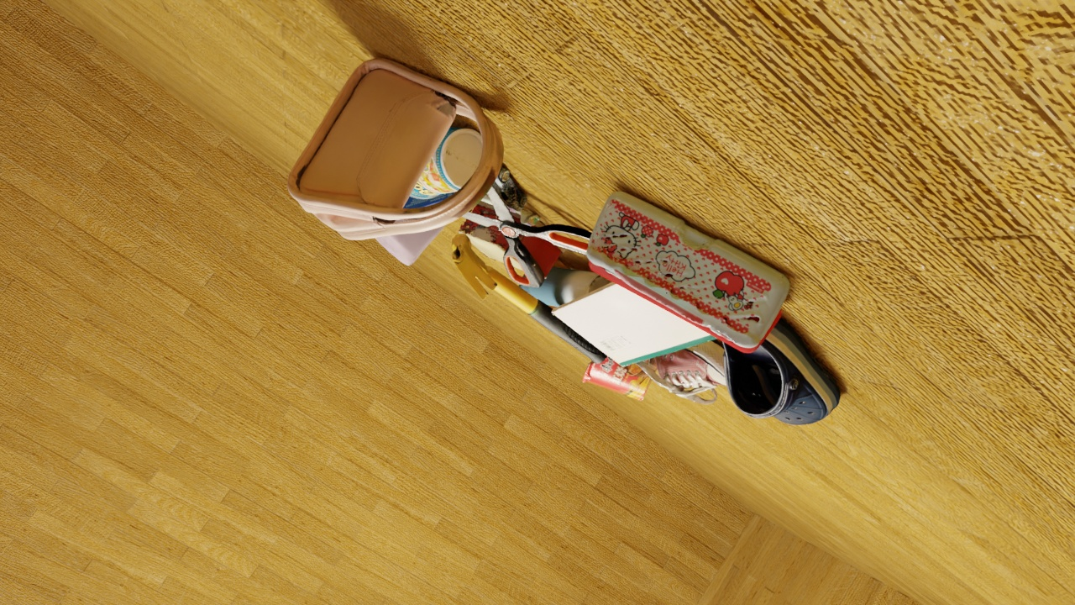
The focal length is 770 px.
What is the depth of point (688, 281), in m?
0.72
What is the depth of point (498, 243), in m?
1.14
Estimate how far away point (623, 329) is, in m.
1.07
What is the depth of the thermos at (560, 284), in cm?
120.3
